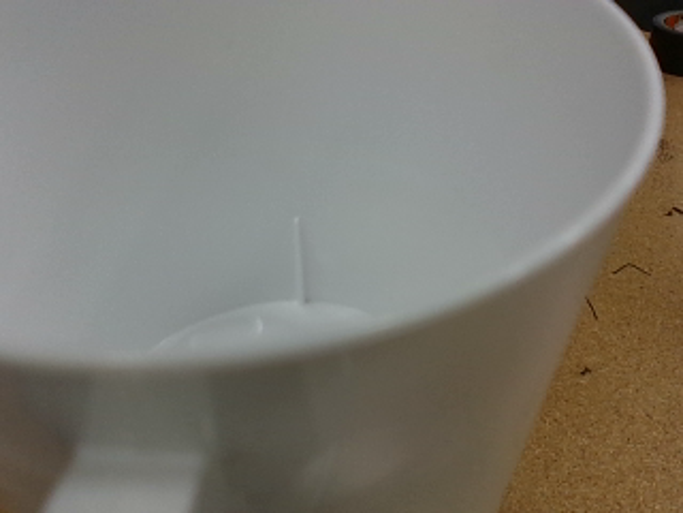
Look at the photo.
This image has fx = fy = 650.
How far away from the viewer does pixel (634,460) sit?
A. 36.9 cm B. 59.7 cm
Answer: A
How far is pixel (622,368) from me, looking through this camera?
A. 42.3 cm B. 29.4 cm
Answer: A
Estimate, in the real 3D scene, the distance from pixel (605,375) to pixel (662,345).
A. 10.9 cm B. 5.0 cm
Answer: B
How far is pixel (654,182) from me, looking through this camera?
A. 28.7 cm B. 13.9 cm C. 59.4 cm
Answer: C
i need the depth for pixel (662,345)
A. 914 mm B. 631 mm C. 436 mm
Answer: C
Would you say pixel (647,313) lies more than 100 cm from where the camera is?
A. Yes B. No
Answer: B
